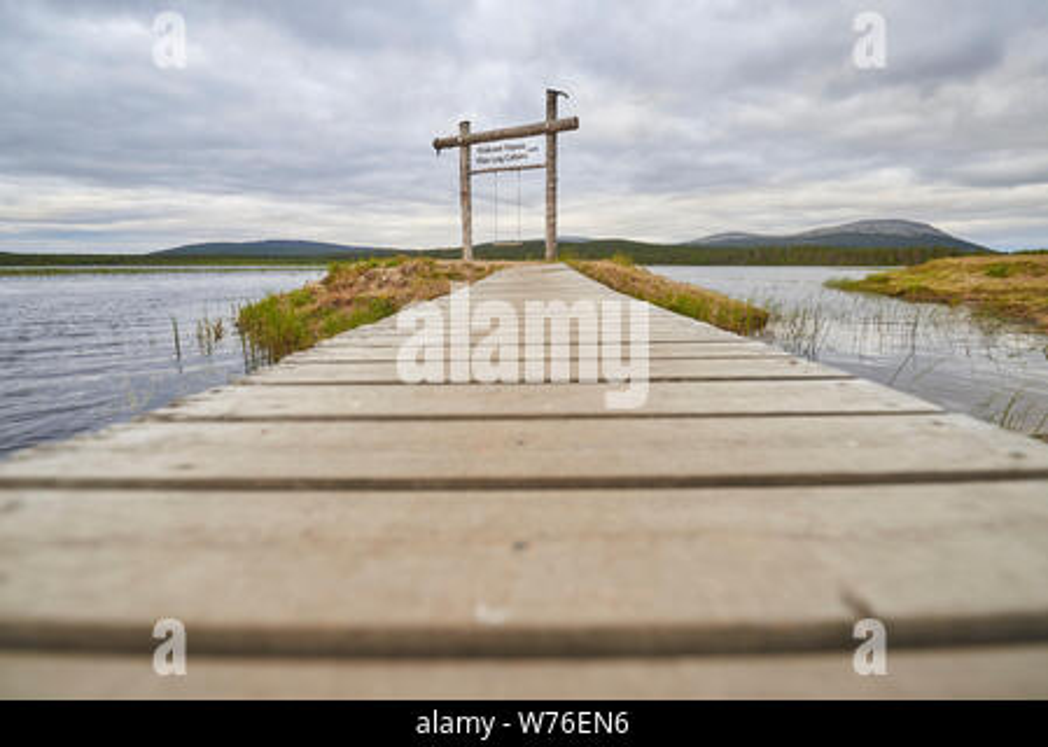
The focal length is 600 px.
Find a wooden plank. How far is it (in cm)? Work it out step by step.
Position in the image: (549, 400)
Opposite edges: (157, 414), (934, 407)
Size in the image = sqrt((934 - 157)**2 + (414 - 407)**2) = 777 px
Actual size ~ 120.0 cm
Distance from the camera = focal length * actual size / size in the image = 600 * 120.0 / 777 = 92.7 cm
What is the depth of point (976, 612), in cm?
62.6
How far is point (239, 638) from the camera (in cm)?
61.8
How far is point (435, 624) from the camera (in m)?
0.62
